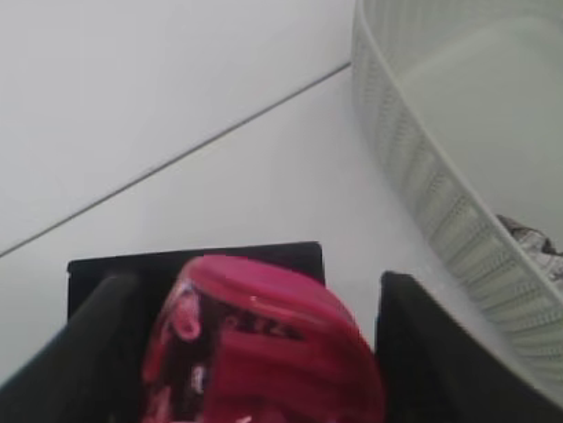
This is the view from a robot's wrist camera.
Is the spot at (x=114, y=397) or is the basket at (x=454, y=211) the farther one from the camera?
basket at (x=454, y=211)
